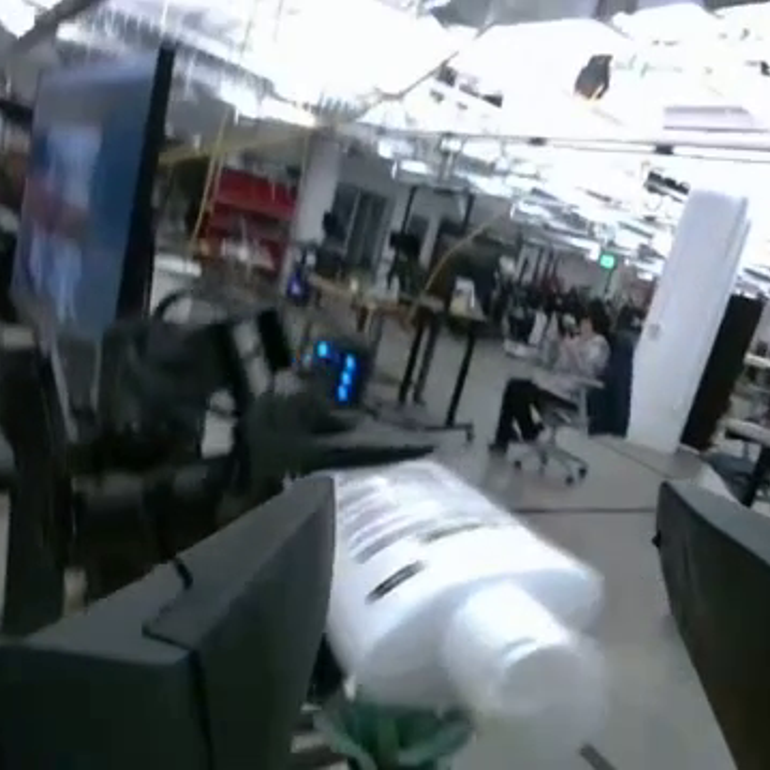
How far the fingers are from the white bottle (centimetres)? Number only. -> 7.4
